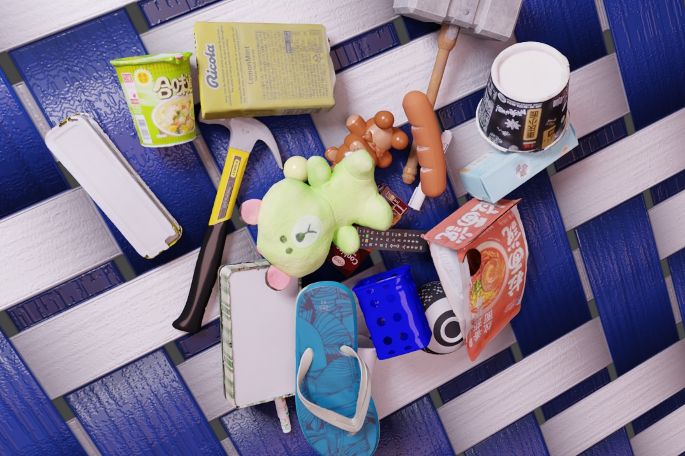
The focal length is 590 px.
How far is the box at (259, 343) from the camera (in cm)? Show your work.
Edge pixels: (260, 260), (264, 403)
Physical span ≈ 20.7 cm
Span in pixels = √((264 − 260)² + (403 − 260)²) = 143 px
Depth = focal length × physical span / span in pixels = 590 × 20.7 / 143 = 85.4 cm
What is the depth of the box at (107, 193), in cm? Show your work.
Edge pixels: (61, 122), (168, 247)
Physical span ≈ 22.0 cm
Span in pixels = √((168 − 61)² + (247 − 122)²) = 165 px
Depth = focal length × physical span / span in pixels = 590 × 22.0 / 165 = 78.7 cm
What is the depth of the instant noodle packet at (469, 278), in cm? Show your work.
Edge pixels: (473, 198), (473, 360)
Physical span ≈ 25.6 cm
Span in pixels = 360 − 198 = 162 px
Depth = focal length × physical span / span in pixels = 590 × 25.6 / 162 = 93.2 cm
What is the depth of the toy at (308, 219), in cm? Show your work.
Edge pixels: (245, 221), (372, 157)
Physical span ≈ 19.6 cm
Span in pixels = √((372 − 245)² + (221 − 157)²) = 142 px
Depth = focal length × physical span / span in pixels = 590 × 19.6 / 142 = 81.4 cm
